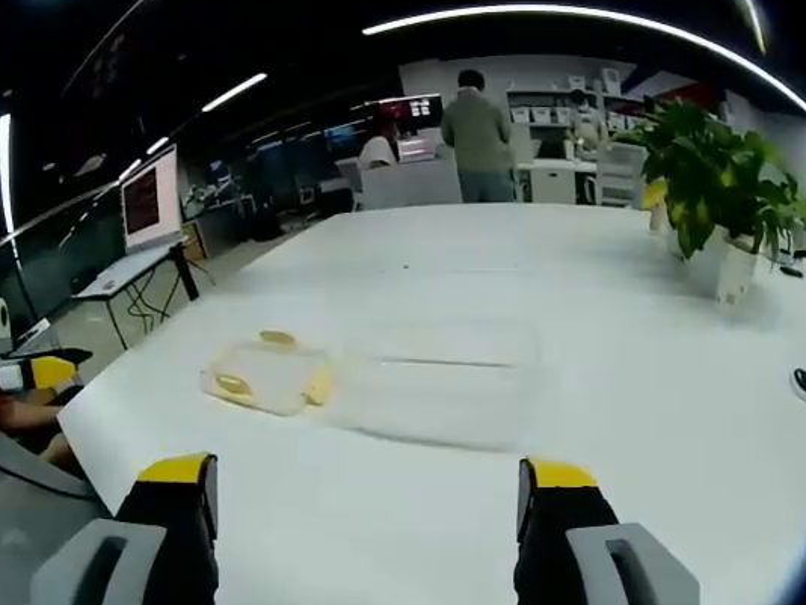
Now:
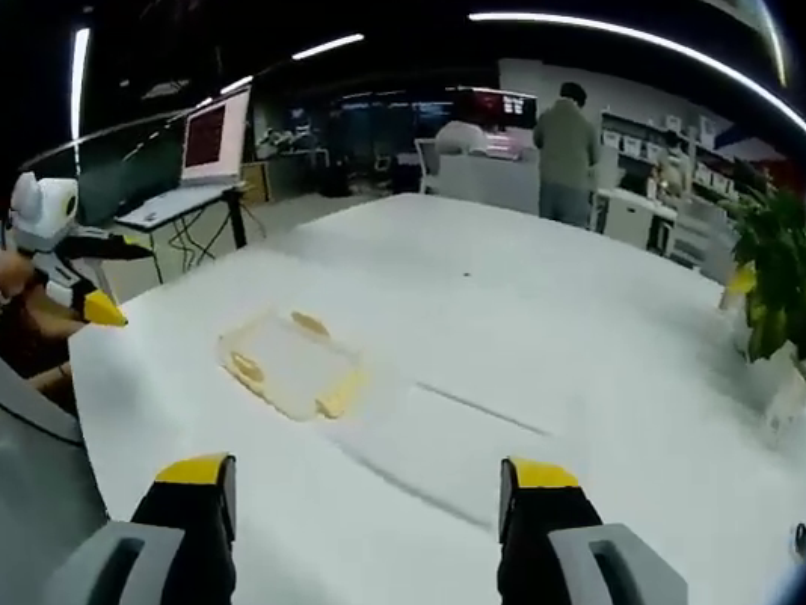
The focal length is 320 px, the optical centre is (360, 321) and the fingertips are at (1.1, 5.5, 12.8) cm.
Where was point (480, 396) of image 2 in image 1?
[442, 353]
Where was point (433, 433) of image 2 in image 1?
[411, 392]
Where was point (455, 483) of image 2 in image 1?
[446, 423]
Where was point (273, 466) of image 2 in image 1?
[271, 457]
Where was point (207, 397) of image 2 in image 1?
[203, 421]
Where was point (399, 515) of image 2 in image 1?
[402, 462]
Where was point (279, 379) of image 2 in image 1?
[264, 387]
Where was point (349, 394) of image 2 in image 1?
[325, 383]
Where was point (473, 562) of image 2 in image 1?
[474, 484]
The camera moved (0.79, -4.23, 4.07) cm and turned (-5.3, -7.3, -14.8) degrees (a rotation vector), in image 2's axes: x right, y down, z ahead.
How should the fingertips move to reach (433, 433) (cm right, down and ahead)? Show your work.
Same point in image 1: (411, 392)
Lens distortion: too large to triangulate
Depth by eye ≈ 26.5 cm
Right of the camera ≈ 6.5 cm
Down from the camera ≈ 9.9 cm
Offset = (right, down, depth) − fingertips = (6.5, 9.9, 26.5) − (1.1, 5.5, 12.8) = (5.4, 4.4, 13.7) cm
Would closing now pinch that exact spot? no
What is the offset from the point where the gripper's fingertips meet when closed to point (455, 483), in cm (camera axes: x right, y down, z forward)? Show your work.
Same point in image 1: (446, 423)
Lens distortion: too large to triangulate
Depth by eye ≈ 22.1 cm
Right of the camera ≈ 7.4 cm
Down from the camera ≈ 12.7 cm
Offset = (right, down, depth) − fingertips = (7.4, 12.7, 22.1) − (1.1, 5.5, 12.8) = (6.3, 7.2, 9.3) cm
Would closing now pinch that exact spot? no
